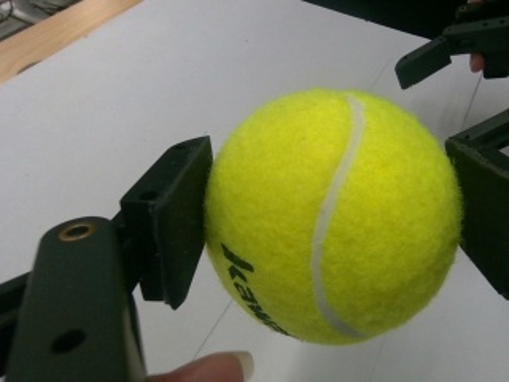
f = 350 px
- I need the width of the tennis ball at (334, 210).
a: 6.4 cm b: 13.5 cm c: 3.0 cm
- a
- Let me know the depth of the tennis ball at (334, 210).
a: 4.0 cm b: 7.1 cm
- b
